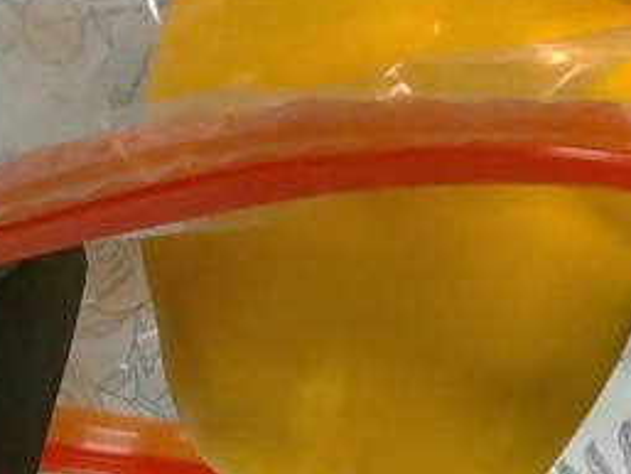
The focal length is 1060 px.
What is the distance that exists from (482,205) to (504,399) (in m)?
0.026

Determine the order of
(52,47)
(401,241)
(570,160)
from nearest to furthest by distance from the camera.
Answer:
1. (570,160)
2. (401,241)
3. (52,47)

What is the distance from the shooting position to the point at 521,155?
0.102 meters

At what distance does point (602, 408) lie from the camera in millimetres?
201

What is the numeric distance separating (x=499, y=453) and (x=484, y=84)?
48 millimetres

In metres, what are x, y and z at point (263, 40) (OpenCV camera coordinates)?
(-0.006, -0.022, 0.119)

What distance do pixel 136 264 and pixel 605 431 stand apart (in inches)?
3.69

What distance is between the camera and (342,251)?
0.415 ft

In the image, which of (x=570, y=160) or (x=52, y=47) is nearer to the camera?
(x=570, y=160)

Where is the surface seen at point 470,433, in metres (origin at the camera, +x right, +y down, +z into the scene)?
(0.019, 0.024, 0.133)

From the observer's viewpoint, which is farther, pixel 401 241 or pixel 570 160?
pixel 401 241

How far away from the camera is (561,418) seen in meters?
0.133

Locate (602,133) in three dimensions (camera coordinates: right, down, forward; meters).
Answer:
(0.029, -0.011, 0.106)

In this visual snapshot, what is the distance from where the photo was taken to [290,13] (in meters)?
0.118

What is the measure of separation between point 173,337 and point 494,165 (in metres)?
0.058

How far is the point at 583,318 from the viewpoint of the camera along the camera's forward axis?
12.3 centimetres

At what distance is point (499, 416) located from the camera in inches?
5.14

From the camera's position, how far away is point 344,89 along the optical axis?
4.50 inches

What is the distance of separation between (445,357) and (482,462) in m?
0.016

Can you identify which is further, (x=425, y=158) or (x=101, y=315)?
(x=101, y=315)

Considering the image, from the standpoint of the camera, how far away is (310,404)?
0.137 m

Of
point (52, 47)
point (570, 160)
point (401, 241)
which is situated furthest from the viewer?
point (52, 47)
